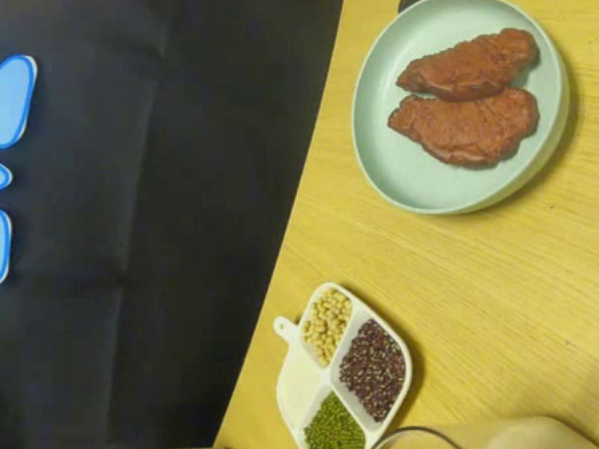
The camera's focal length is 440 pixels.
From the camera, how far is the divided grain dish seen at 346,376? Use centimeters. around 34.0cm
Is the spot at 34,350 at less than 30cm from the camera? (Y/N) N
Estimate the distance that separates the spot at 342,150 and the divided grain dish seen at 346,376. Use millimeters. around 250mm
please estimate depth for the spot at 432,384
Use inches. around 10.9in
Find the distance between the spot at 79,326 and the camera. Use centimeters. around 54.4cm
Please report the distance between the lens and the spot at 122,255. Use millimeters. around 555mm
